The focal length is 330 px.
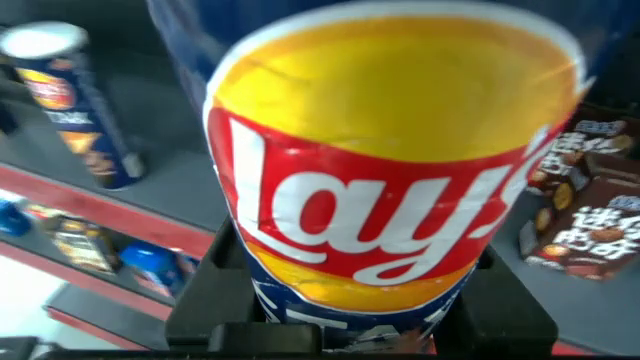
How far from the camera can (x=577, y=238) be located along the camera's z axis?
0.327m

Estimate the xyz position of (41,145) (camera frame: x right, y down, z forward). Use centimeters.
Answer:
(-45.0, -5.9, 51.8)

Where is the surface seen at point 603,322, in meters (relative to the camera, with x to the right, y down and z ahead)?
(0.294, 0.146, 0.339)

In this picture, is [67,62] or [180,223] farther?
[180,223]

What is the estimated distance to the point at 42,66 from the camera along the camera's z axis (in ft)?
1.012

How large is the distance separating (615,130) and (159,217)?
0.548m

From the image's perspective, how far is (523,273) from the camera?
0.373 m

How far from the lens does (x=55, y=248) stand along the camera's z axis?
884mm

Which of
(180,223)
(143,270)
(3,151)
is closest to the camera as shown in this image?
(180,223)

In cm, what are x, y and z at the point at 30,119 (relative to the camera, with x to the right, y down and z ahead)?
(-51.0, -11.1, 56.5)

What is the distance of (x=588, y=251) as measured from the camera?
334 millimetres

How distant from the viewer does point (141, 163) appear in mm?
449

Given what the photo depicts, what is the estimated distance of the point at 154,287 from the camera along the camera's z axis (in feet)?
2.421

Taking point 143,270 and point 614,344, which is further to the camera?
point 143,270

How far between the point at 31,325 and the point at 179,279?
40.31 inches

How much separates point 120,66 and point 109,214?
393 mm

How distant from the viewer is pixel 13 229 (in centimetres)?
88.3

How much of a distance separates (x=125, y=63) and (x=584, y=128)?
31.43 inches

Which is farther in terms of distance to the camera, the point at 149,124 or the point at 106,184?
the point at 149,124

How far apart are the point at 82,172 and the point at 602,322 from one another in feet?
2.208

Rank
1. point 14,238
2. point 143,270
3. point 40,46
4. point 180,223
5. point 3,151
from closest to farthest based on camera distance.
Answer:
point 40,46 < point 180,223 < point 3,151 < point 143,270 < point 14,238

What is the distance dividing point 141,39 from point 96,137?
1.164ft

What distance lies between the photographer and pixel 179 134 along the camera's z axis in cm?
52.7
